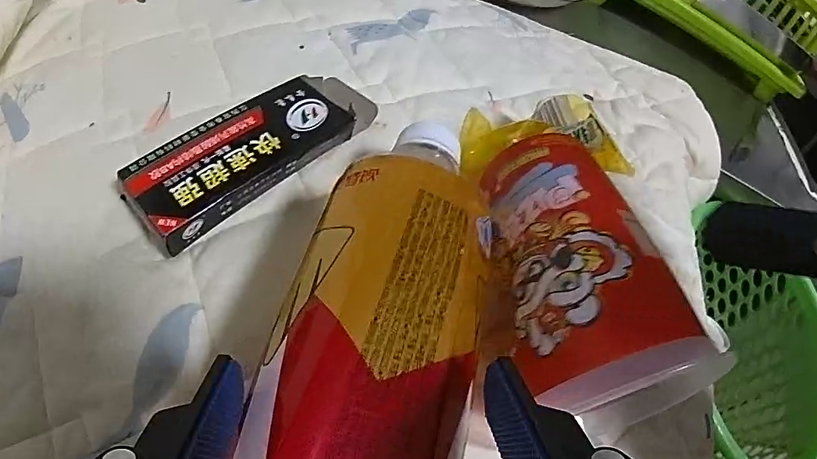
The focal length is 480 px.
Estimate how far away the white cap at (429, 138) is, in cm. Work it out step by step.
Physical size ≈ 2.6 cm
Endpoints: (402, 131), (460, 147)
Apparent size = √((460 − 402)² + (147 − 131)²) = 60 px
Distance from the camera = focal length × physical size / apparent size = 480 × 2.6 / 60 = 20.8 cm
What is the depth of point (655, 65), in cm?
41.6
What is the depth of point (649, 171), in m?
0.29
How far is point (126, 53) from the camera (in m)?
0.26
